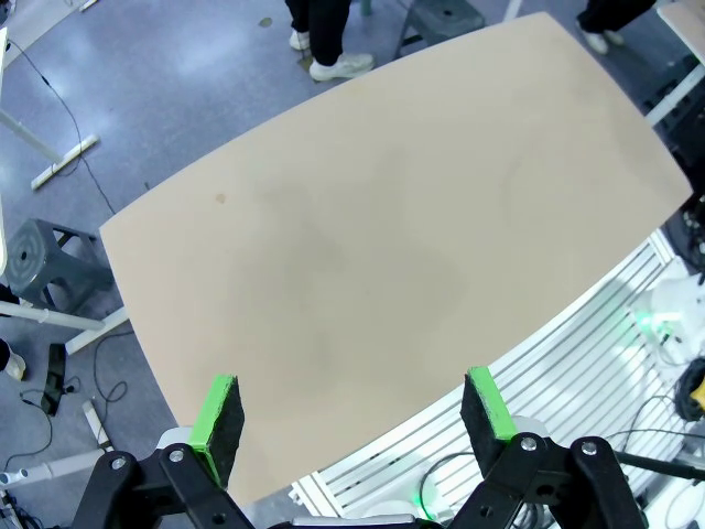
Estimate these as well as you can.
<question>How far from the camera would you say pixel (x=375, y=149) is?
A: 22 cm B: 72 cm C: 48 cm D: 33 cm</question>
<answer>B</answer>
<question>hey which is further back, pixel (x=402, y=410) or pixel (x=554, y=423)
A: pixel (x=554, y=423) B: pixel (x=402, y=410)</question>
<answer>A</answer>
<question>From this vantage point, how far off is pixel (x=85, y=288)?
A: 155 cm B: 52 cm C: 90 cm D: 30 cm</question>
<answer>A</answer>
